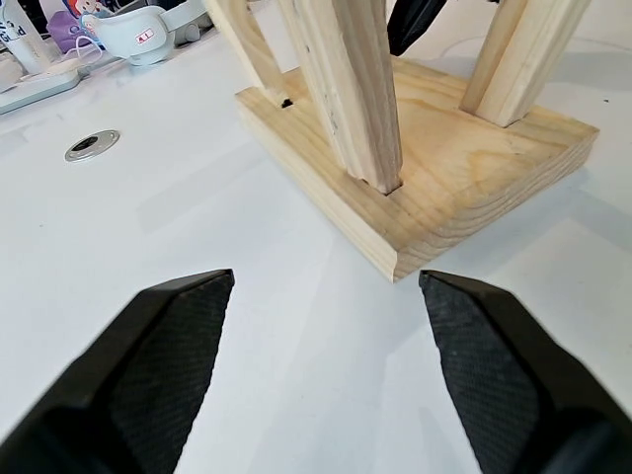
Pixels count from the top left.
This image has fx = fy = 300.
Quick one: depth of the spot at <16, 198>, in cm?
28.2 centimeters.
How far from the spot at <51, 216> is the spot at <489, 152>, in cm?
32.8 centimeters.
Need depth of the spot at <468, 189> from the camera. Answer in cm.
15.3 centimeters.
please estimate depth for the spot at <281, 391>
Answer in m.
0.126 meters.
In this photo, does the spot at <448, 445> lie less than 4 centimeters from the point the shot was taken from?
No.
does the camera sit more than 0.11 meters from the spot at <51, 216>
Yes.
